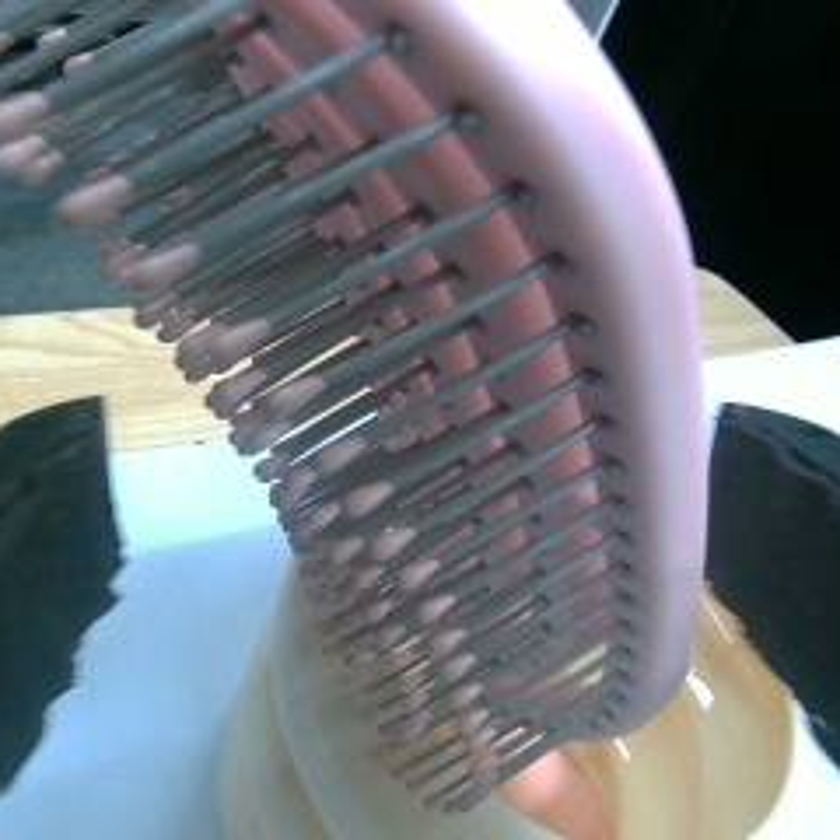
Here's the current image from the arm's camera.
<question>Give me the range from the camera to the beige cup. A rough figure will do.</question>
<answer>13 cm.</answer>
